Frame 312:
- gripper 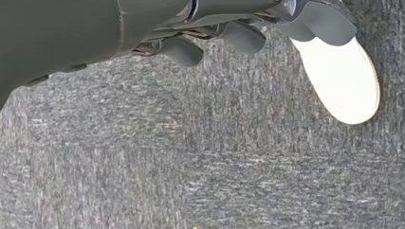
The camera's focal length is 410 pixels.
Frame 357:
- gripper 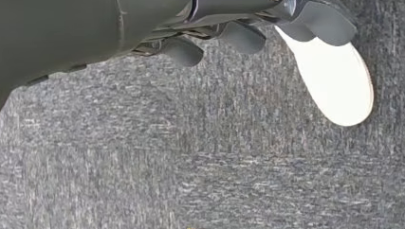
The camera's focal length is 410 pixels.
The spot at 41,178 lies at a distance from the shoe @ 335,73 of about 730 millimeters.
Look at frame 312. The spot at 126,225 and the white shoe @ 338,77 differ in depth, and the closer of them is the white shoe @ 338,77.
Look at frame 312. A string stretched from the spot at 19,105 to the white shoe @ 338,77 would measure 790 millimeters.
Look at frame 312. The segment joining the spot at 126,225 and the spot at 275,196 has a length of 350 millimeters.
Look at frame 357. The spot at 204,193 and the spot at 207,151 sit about 82 millimeters from each other.
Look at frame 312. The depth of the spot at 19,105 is 1057 millimeters.
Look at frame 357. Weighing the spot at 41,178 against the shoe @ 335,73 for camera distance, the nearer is the shoe @ 335,73.
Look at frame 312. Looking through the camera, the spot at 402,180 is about 607 millimeters away.
